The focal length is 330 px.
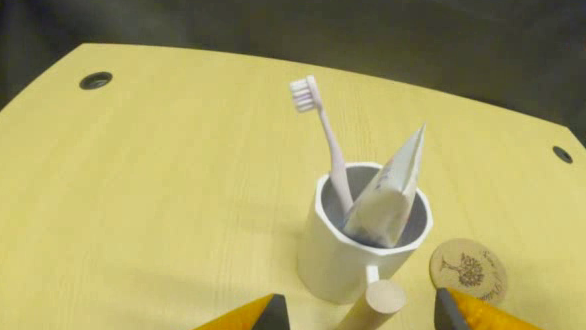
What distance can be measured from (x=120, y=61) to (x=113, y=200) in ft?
1.287

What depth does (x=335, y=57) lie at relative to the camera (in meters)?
0.644

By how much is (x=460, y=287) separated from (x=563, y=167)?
1.543 ft

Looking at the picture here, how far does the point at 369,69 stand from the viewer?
25.84 inches

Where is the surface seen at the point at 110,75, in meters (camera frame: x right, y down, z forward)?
(-0.345, -0.178, 0.499)

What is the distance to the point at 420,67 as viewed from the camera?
63.7 centimetres

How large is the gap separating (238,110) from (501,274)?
1.410ft

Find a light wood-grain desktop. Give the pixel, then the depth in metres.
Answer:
[122, 195], 0.315 metres

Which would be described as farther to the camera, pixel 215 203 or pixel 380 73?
pixel 380 73

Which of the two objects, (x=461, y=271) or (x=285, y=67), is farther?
(x=285, y=67)

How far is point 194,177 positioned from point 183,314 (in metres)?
0.172

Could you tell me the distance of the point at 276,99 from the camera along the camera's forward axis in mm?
499

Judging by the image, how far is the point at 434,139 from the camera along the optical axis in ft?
1.589

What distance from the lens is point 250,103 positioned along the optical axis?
481mm

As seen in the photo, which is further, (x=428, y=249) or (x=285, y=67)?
(x=285, y=67)

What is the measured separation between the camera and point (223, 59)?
1.944ft

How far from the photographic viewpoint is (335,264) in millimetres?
208

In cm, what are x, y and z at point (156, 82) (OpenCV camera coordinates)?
(-23.9, -15.4, 49.6)
